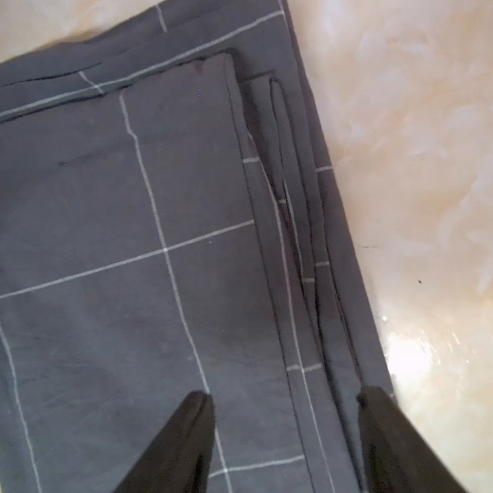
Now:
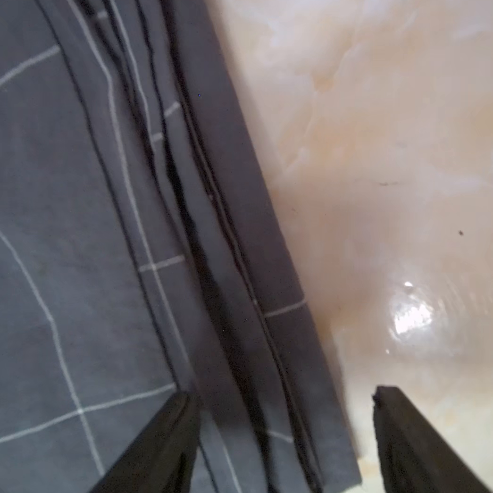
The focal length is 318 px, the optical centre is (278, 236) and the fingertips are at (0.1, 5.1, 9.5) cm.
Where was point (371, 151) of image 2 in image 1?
[357, 225]
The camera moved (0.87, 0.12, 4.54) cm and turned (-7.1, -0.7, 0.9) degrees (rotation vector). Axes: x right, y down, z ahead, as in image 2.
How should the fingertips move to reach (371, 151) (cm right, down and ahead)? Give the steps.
Match in image 1: (357, 225)
Lens distortion: small, but non-square pixels can throw off triangulation
Depth by eye ≈ 10.1 cm
Right of the camera ≈ 3.0 cm
Down from the camera ≈ -2.5 cm
From the fingertips = (right, down, depth) − fingertips = (3.0, -2.5, 10.1) − (0.1, 5.1, 9.5) = (2.9, -7.6, 0.6) cm
Would the fingertips close on that exact spot? no
